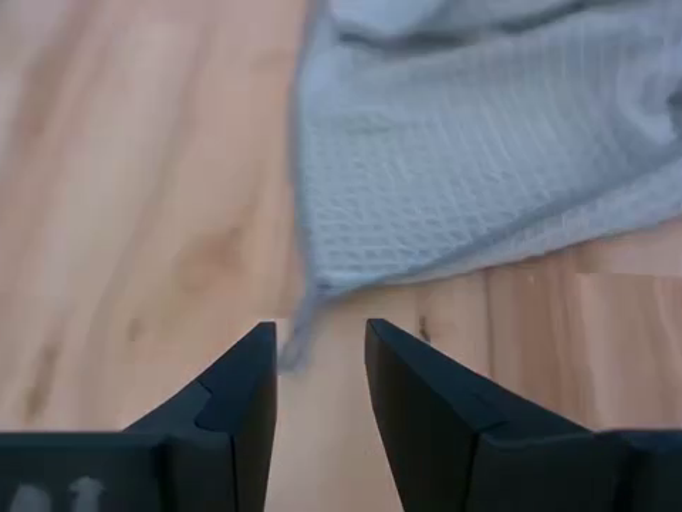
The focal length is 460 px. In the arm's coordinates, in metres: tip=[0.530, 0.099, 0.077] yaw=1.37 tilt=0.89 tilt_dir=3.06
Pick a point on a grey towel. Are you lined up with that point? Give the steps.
Grey towel: pixel (499, 157)
Going straight down, the gripper lands at: (332, 408)
Gap right in the image ≈ 0.083 m
Gap up in the image ≈ 0.106 m
Image right, in the arm's axes = (cos(yaw), sin(yaw)) = (cos(1.37), sin(1.37)) = (0.199, 0.980)
Image up, in the arm's axes = (-sin(yaw), cos(yaw)) = (-0.980, 0.199)
Move = gap right × image right + gap up × image up = 0.083 × (0.199, 0.980) + 0.106 × (-0.980, 0.199) = (-0.087, 0.102) m
New position = tip + move = (0.530, 0.099) + (-0.087, 0.102) = (0.443, 0.201) m
Distance to move = √((-0.087)² + 0.102²) = 0.134 m
Lined up (within 0.02 m)? 0.134 ≥ 0.02, so no
